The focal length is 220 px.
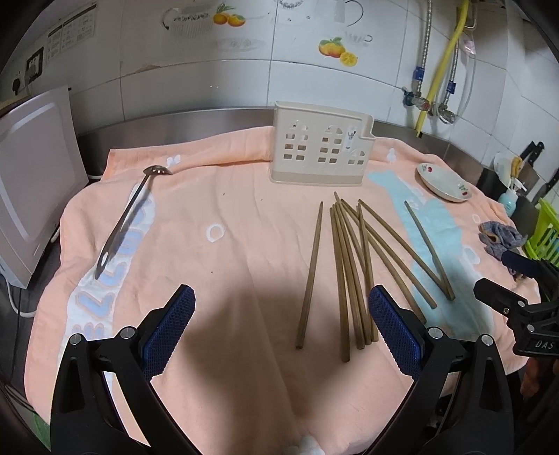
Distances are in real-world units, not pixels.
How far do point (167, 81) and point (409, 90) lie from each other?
1.964 ft

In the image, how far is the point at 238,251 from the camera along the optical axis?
0.260 m

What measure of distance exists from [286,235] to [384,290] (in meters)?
0.200

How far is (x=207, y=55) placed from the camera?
311mm

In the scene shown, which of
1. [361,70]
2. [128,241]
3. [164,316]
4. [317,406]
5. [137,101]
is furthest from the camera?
[361,70]

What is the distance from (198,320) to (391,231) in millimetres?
303

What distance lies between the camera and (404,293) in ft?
0.758

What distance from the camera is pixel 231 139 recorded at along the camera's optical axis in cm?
40.5

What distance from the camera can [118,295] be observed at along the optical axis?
186mm

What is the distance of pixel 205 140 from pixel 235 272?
304 mm

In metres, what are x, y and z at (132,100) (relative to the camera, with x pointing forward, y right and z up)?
(0.323, -0.322, 0.270)

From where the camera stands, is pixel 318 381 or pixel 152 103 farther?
pixel 152 103

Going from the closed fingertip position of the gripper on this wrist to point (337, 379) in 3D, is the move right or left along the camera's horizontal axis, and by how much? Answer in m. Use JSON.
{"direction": "right", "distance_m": 0.051}

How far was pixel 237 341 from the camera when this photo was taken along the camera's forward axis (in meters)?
0.177

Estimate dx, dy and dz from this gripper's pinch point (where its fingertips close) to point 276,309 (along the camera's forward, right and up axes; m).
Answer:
(0.078, -0.004, -0.050)

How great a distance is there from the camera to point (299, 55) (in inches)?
13.70

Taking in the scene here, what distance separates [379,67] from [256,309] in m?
0.572

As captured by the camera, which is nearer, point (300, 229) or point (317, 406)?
point (317, 406)

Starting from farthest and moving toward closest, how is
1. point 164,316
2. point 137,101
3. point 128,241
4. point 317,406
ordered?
point 137,101 > point 128,241 > point 317,406 > point 164,316

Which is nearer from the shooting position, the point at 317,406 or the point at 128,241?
the point at 317,406

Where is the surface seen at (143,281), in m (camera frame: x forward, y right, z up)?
(0.206, -0.158, -0.064)

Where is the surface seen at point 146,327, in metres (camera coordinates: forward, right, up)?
(0.067, -0.054, -0.040)

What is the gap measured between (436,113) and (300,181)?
0.508 metres

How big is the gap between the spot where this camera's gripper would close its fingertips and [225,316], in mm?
101

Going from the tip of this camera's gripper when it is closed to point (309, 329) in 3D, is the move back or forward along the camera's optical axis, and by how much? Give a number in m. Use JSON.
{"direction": "forward", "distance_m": 0.064}

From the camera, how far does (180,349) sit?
0.160 m

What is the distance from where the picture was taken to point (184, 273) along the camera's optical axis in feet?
0.741
